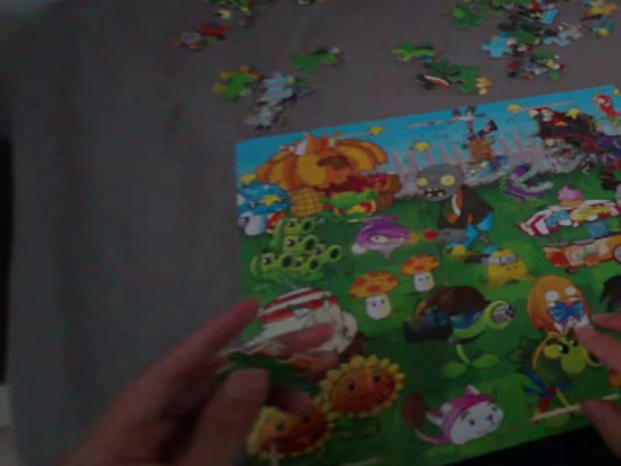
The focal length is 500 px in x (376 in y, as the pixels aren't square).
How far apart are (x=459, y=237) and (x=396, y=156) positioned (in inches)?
3.88

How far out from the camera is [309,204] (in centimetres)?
39.8

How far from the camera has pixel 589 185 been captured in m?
0.33

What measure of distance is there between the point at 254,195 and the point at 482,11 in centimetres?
28.0

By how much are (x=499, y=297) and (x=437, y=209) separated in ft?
0.31

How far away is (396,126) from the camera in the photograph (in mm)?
402

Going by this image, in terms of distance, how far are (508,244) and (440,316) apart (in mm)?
74

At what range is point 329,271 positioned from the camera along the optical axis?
0.37 m

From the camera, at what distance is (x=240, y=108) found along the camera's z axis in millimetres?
447

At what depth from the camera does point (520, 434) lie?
29.6 cm

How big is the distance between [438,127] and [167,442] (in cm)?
27.7

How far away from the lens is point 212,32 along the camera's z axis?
0.48 metres

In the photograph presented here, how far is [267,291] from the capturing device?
15.09 inches

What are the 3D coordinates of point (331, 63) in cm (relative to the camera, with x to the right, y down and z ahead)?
(0.8, -18.2, 43.2)

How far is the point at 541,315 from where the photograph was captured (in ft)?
1.03

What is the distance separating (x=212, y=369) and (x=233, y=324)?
0.078 ft

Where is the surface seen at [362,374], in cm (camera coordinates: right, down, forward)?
(3.2, 11.1, 34.4)

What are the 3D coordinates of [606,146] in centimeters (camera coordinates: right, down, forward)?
(20.5, -8.0, 33.2)

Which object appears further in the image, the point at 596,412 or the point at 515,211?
the point at 515,211

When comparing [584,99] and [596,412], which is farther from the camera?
[584,99]
